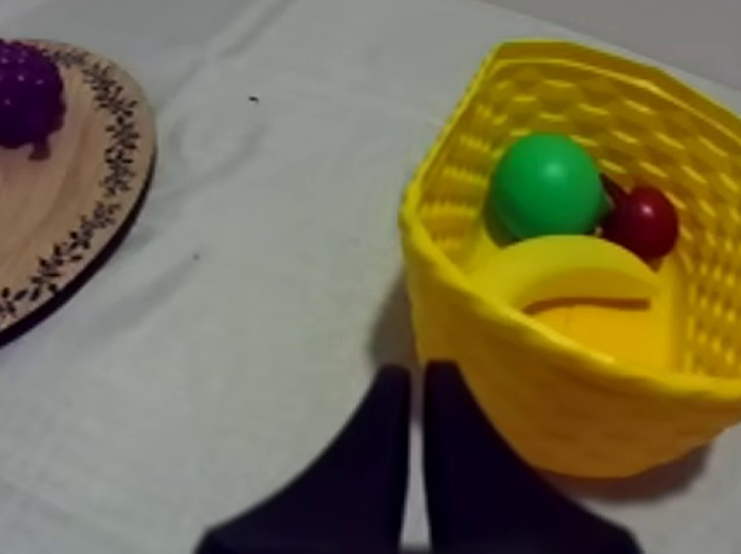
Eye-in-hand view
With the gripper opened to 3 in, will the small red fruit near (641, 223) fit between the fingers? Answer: Yes.
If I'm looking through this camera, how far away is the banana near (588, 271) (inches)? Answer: Maybe 13.9 in.
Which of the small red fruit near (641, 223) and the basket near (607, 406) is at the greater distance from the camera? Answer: I think the small red fruit.
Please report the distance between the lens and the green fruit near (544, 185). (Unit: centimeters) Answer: Approximately 35.7 cm.
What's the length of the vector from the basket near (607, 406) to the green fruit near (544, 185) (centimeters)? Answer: approx 15.6 cm
